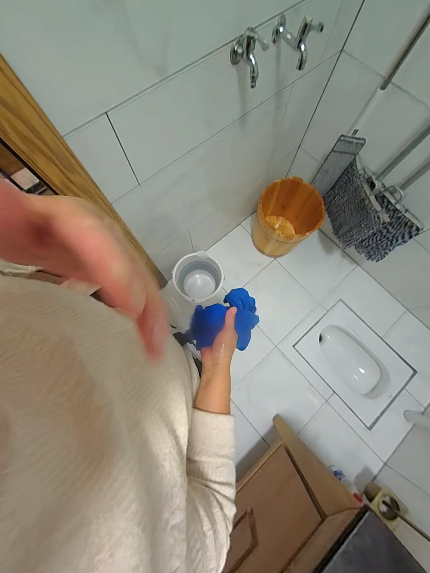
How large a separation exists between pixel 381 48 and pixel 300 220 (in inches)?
28.86

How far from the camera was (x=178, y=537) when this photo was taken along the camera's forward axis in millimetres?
156

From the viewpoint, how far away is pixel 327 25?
2.167 ft

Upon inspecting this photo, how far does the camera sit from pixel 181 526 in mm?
164

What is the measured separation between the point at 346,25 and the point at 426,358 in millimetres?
1830

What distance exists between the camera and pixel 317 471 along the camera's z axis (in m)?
0.71

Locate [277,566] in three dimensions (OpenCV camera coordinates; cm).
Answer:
(16.7, 74.8, 55.7)

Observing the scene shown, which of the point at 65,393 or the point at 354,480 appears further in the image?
the point at 354,480

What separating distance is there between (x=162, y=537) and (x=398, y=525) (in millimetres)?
1384

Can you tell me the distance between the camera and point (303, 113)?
0.98 meters

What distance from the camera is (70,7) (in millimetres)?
332

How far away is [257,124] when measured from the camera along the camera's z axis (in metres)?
0.79

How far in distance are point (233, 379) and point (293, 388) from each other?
36.2cm

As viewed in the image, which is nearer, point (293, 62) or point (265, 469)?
point (293, 62)

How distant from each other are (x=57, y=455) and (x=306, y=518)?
83.1 cm

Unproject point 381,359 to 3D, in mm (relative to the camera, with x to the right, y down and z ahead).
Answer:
(1069, 468, 1340)

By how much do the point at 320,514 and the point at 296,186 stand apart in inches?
53.54

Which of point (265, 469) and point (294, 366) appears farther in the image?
point (294, 366)

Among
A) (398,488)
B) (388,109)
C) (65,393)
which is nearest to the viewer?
(65,393)

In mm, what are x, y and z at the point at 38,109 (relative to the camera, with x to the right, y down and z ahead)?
(-283, -283, 334)

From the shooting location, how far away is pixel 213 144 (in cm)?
70.1

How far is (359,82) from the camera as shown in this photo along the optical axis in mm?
909

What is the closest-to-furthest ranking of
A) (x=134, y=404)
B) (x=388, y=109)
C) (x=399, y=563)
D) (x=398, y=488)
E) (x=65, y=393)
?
(x=65, y=393) < (x=134, y=404) < (x=399, y=563) < (x=388, y=109) < (x=398, y=488)
